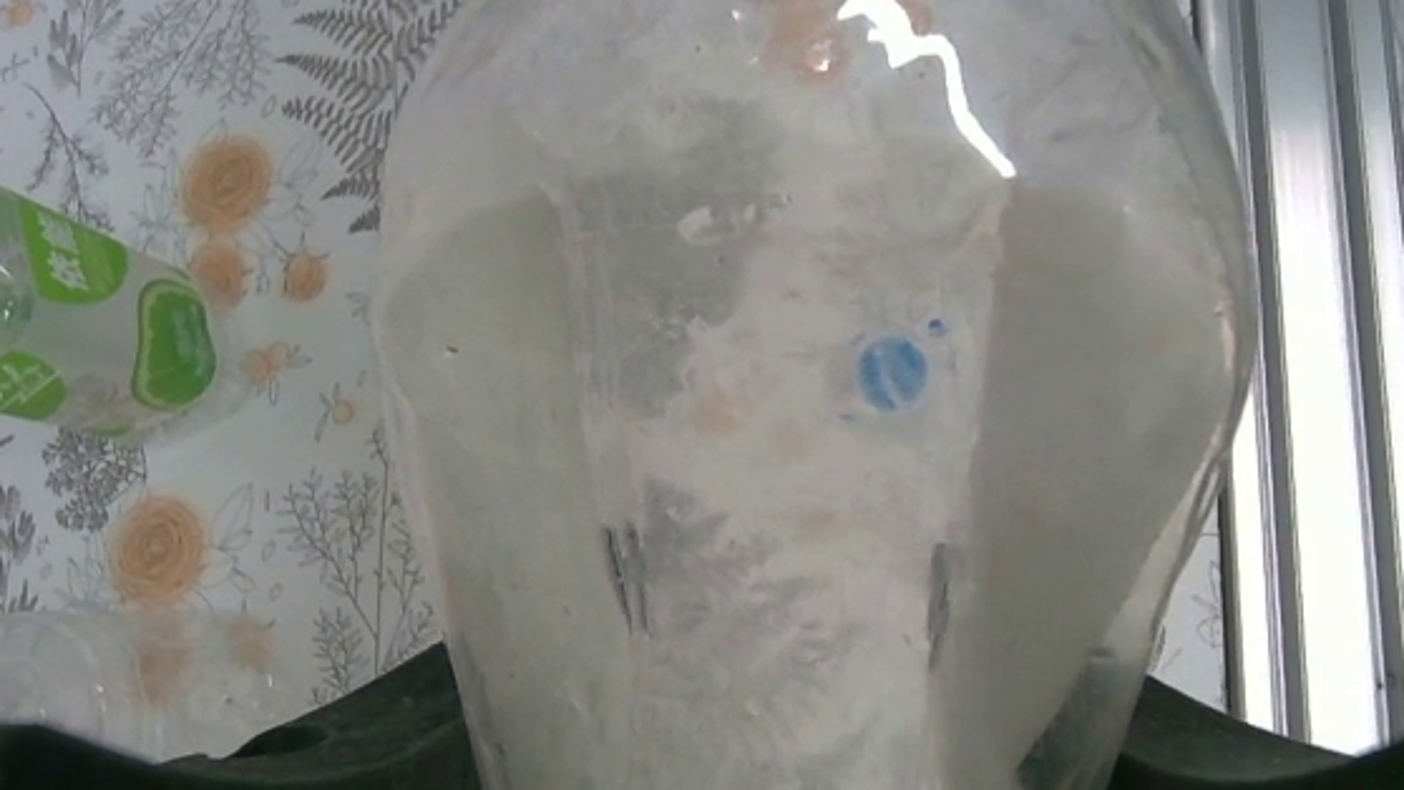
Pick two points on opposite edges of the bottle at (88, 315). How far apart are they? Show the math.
Real size ≈ 6.3 cm
Edge pixels: (64, 425), (105, 238)
Apparent size = √((105 - 64)² + (425 - 238)²) = 191 px
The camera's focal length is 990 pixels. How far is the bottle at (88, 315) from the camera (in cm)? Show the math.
Distance from the camera = focal length × real size / apparent size = 990 × 6.3 / 191 = 32.7 cm
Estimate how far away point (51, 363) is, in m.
0.295
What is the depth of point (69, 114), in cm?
41.2
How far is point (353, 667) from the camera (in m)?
0.348
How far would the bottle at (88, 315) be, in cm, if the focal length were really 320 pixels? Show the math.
Distance from the camera = focal length × real size / apparent size = 320 × 6.3 / 191 = 10.6 cm
